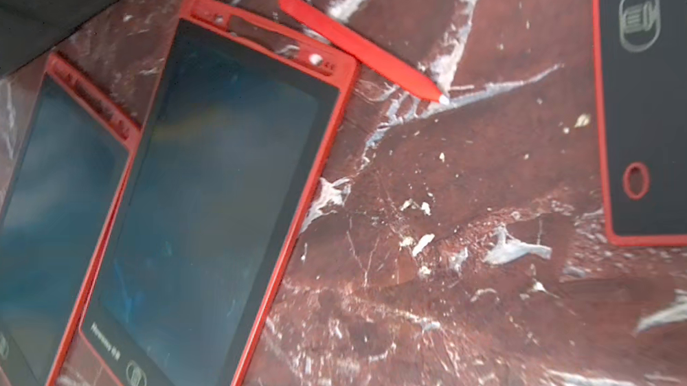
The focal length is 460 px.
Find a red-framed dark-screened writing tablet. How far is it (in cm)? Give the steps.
Location: (80, 141)
Edge pixels: (3, 373), (97, 87)
Apparent size = sqrt((97 - 3)^2 + (373 - 87)^2) = 301 px
Physical size ≈ 22.3 cm
Distance from the camera = focal length * physical size / apparent size = 460 * 22.3 / 301 = 34.1 cm
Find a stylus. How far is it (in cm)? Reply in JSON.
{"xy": [308, 16], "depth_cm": 23.5}
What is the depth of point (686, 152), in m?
0.15
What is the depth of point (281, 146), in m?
0.24
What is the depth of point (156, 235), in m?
0.28
